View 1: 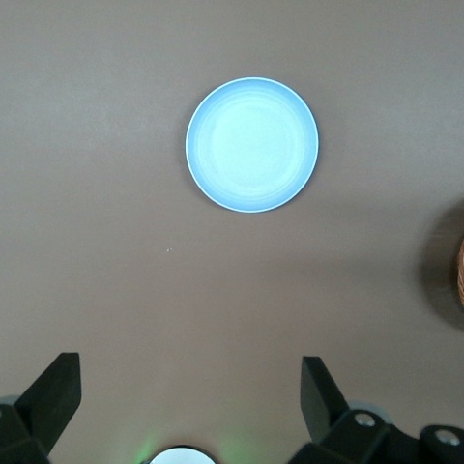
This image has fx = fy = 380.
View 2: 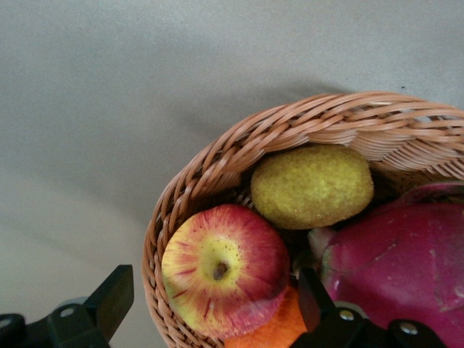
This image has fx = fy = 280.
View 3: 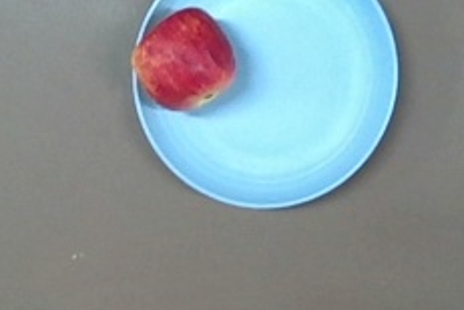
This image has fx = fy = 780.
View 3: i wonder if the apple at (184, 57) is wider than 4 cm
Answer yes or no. Yes
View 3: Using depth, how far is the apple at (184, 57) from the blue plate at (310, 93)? 11.2 cm
